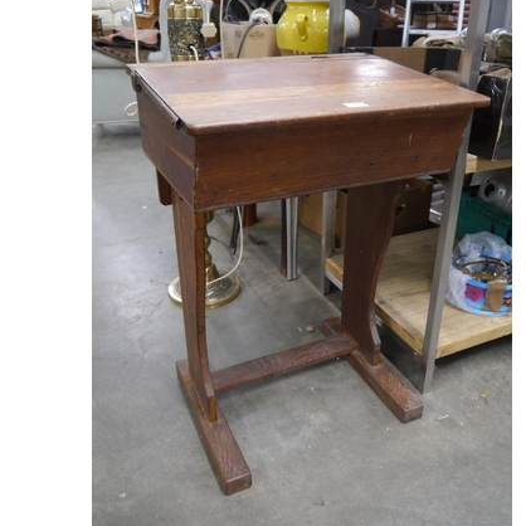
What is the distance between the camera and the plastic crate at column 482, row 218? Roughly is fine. About 240 centimeters.
